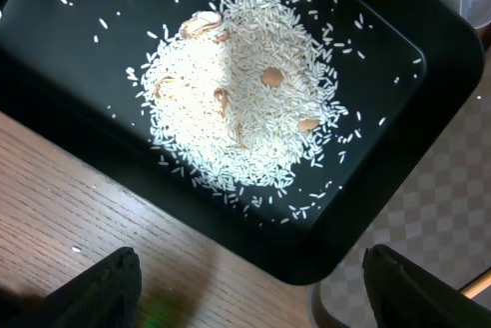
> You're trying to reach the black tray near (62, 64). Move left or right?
Left, no doubt.
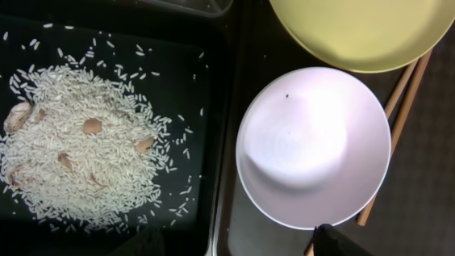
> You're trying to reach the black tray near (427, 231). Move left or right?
Right, no doubt.
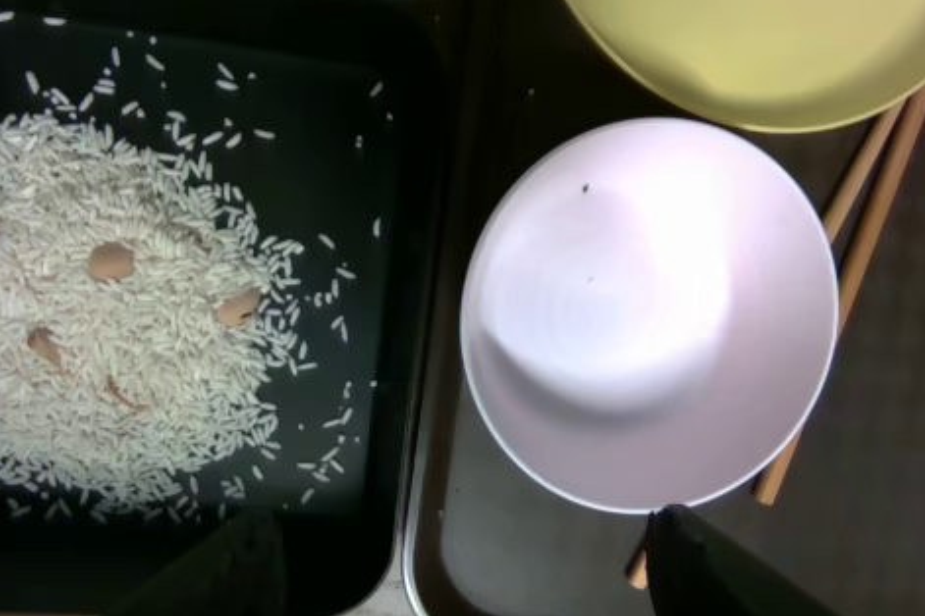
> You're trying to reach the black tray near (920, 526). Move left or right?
Right, no doubt.
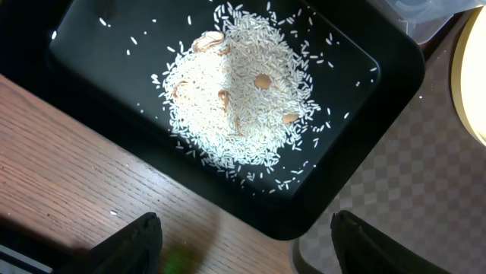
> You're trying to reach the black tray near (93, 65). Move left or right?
Left, no doubt.
